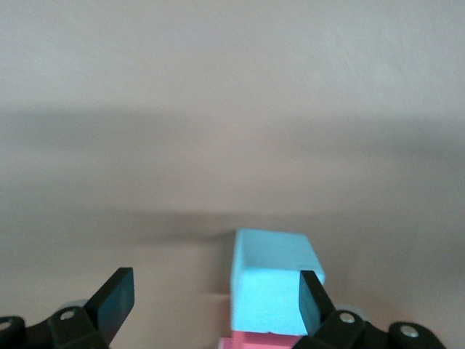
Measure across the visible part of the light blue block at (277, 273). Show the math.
Actual span ≈ 7.6 cm
Edge pixels: (272, 332), (281, 233)
Span in pixels = √((281 - 272)² + (332 - 233)²) = 99 px
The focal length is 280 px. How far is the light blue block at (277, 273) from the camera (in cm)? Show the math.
Depth = focal length × actual span / span in pixels = 280 × 7.6 / 99 = 21.5 cm
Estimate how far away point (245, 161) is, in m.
0.230
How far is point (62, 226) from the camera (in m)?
0.243
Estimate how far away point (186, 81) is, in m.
0.211
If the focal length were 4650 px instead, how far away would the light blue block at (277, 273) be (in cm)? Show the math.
Depth = focal length × actual span / span in pixels = 4650 × 7.6 / 99 = 357.0 cm
